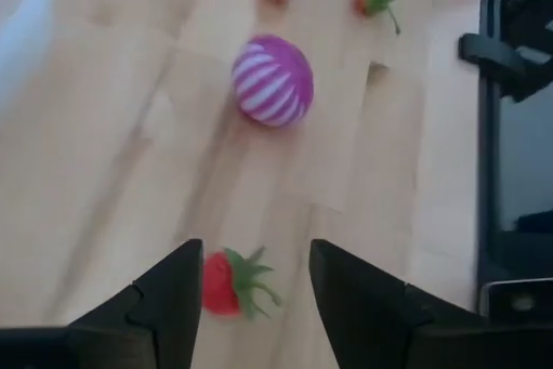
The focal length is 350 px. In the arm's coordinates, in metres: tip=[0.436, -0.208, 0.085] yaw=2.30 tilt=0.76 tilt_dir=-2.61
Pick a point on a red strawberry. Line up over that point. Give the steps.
Red strawberry: at (229, 286)
Spot straight below the gripper: (224, 288)
Offset right in the picture ≈ 0.003 m
Offset up in the picture ≈ 0.002 m
Picture right, in the arm's axes = (cos(yaw), sin(yaw)) = (cos(2.30), sin(2.30)) = (-0.666, 0.746)
Picture up, in the arm's axes = (-sin(yaw), cos(yaw)) = (-0.746, -0.666)
Move = offset right · picture right + offset up · picture up = 0.003 · (-0.666, 0.746) + 0.002 · (-0.746, -0.666) = (-0.003, 0.001) m
Goal = tip + move = (0.436, -0.208) + (-0.003, 0.001) = (0.433, -0.207) m
Distance to move = √((-0.003)² + 0.001²) = 0.003 m
Lined up already (within 0.02 m)? 0.003 < 0.02, so yes
